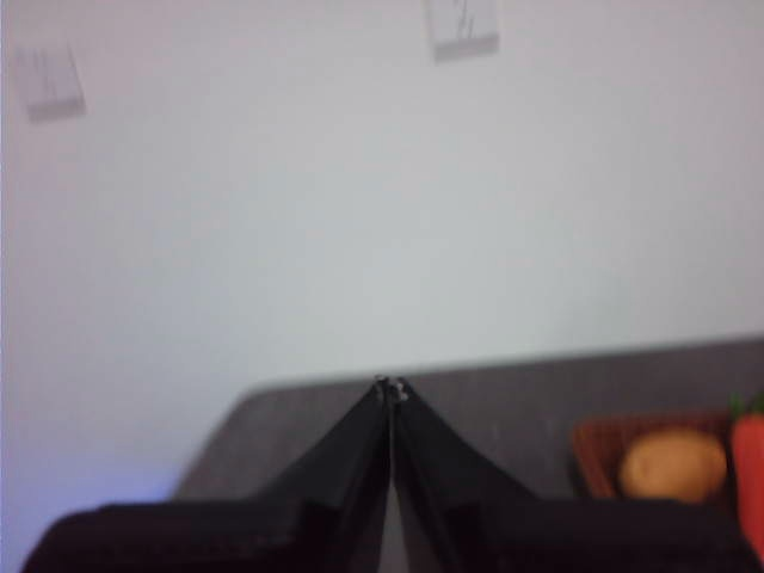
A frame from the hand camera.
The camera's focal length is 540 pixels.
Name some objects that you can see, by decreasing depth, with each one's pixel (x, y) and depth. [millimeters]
white wall switch: [49, 86], 703 mm
white wall switch: [458, 29], 677 mm
brown tray: [599, 444], 512 mm
orange potato: [684, 466], 444 mm

